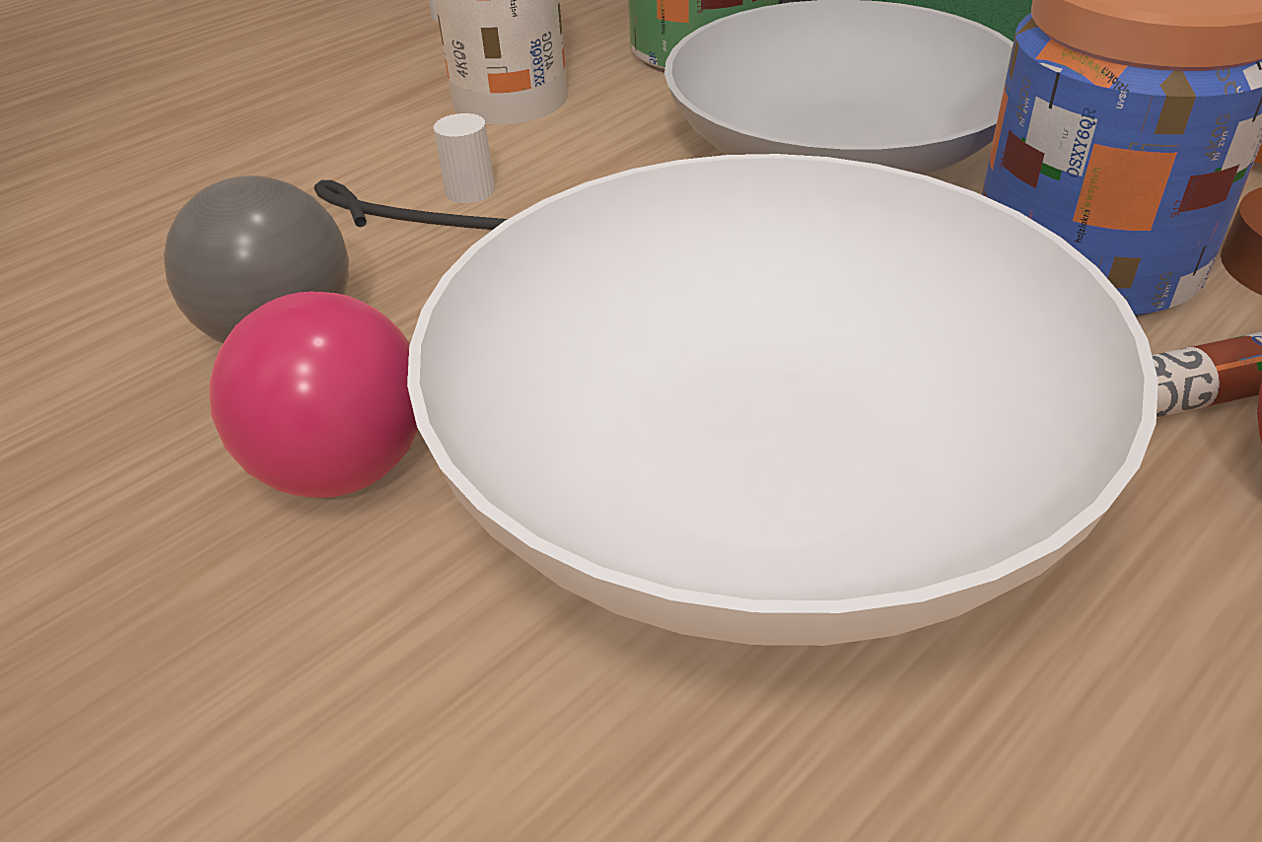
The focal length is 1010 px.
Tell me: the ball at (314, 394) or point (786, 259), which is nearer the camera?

ball at (314, 394)

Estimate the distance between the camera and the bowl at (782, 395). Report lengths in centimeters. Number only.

30.9

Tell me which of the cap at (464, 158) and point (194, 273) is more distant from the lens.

cap at (464, 158)

